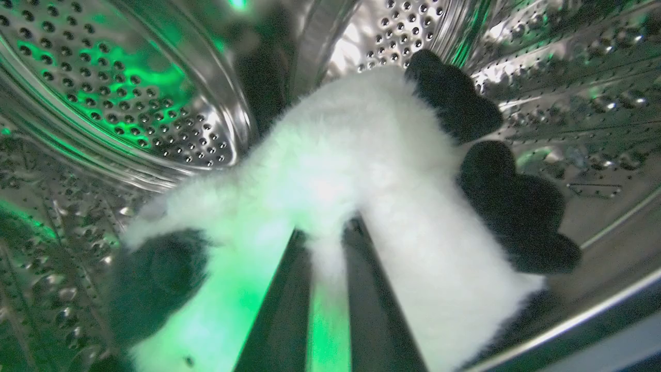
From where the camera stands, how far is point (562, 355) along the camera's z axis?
98 millimetres

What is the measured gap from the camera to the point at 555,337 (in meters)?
0.102

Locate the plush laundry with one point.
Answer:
(361, 155)

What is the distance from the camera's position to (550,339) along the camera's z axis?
103 millimetres
